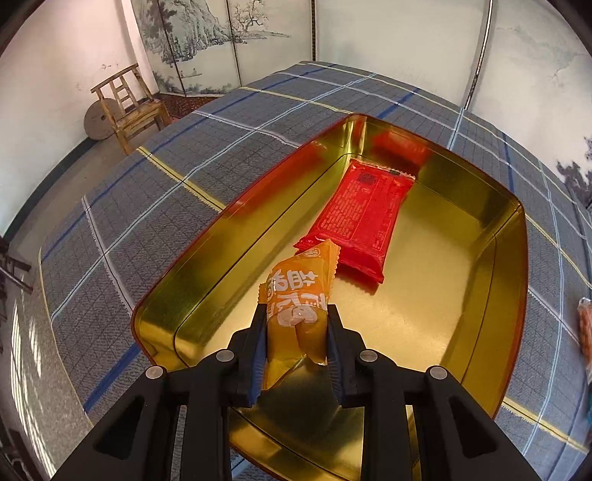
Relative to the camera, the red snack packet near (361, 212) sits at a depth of 16.7 cm.
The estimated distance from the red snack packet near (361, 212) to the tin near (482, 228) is 13.0 cm.
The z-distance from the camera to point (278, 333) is 9.3 cm.
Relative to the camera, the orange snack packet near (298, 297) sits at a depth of 9.9 cm.
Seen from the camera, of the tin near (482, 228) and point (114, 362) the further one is the tin near (482, 228).
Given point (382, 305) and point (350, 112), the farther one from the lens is point (350, 112).
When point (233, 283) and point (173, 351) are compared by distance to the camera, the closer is point (173, 351).
